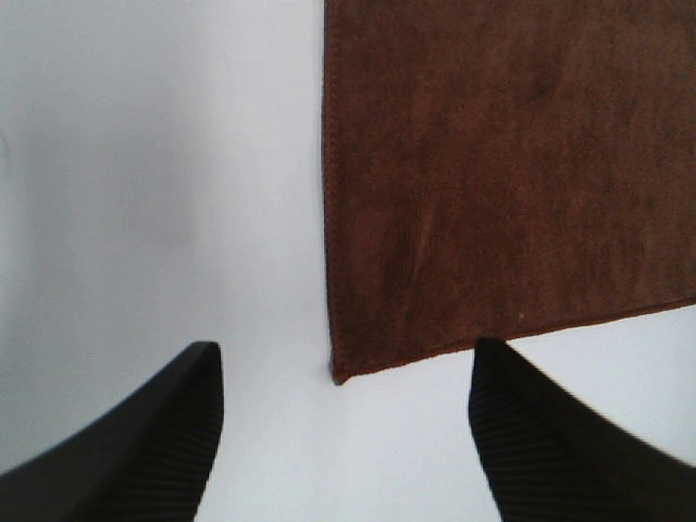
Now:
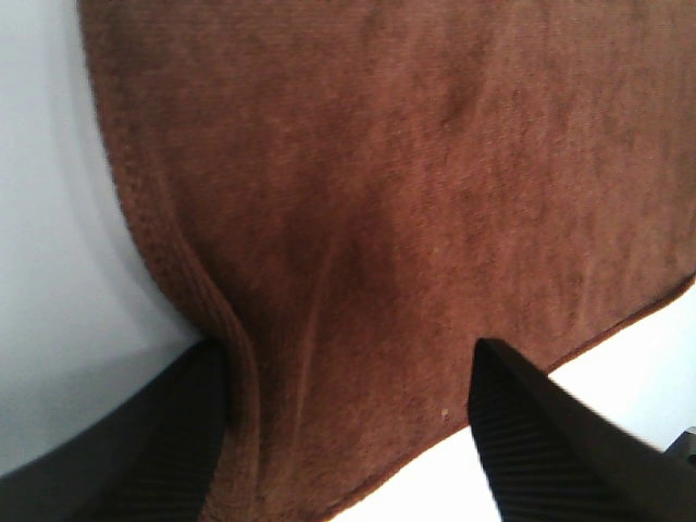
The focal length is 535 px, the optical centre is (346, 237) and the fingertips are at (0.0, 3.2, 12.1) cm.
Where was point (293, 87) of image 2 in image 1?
[432, 58]
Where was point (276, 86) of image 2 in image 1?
[422, 56]
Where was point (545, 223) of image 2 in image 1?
[610, 193]
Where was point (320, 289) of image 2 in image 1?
[438, 194]
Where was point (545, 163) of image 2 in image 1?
[611, 147]
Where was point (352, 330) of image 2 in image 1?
[457, 228]
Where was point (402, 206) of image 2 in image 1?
[498, 150]
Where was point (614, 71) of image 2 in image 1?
[673, 88]
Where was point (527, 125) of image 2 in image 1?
[596, 115]
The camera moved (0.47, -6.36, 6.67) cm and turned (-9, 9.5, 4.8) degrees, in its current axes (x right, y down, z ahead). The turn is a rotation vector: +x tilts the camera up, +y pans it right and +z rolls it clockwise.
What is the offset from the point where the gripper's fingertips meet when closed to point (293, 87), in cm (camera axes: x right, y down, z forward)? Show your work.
In image 1: (432, 58)
Lens distortion: small
With the camera's turn undone = (432, 58) rotated by (9, -9.5, -4.8) degrees = (326, -42)
Shift in y = -42 - 87 = -129 px
Pixels from centre = -42 - 237 = -279 px
Depth = (focal length * move down - pixels from centre * move ahead) / shift = (535 * (-6.36) - (-279) * 6.67) / (-129) = (-3402.6 - (-1860.93)) / (-129) = -1541.67 / (-129) = 12.0 cm
Right of the camera = (x - centre x) * depth / focal length = (293 - 346) * 12.0 / 535 = -1.2 cm
Down from the camera = (y - centre y) * depth / focal length = (87 - 237) * 12.0 / 535 = -3.4 cm
Offset = (right, down, depth) - fingertips = (-1.2, -3.4, 12.0) - (0.0, 3.2, 12.1) = (-1.2, -6.6, -0.1) cm
Between the fingers? no
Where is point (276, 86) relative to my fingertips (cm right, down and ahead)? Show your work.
In image 1: (422, 56)
Lens distortion: small
With the camera's turn undone = (422, 56) rotated by (9, -9.5, -4.8) degrees = (315, -44)
Shift in y = -44 - 86 = -130 px
Pixels from centre = -44 - 237 = -281 px
Depth = (focal length * move down - pixels from centre * move ahead) / shift = (535 * (-6.36) - (-281) * 6.67) / (-130) = (-3402.6 - (-1874.27)) / (-130) = -1528.33 / (-130) = 11.8 cm
Right of the camera = (x - centre x) * depth / focal length = (276 - 346) * 11.8 / 535 = -1.5 cm
Down from the camera = (y - centre y) * depth / focal length = (86 - 237) * 11.8 / 535 = -3.3 cm
Offset = (right, down, depth) - fingertips = (-1.5, -3.3, 11.8) - (0.0, 3.2, 12.1) = (-1.5, -6.5, -0.3) cm
Between the fingers? no
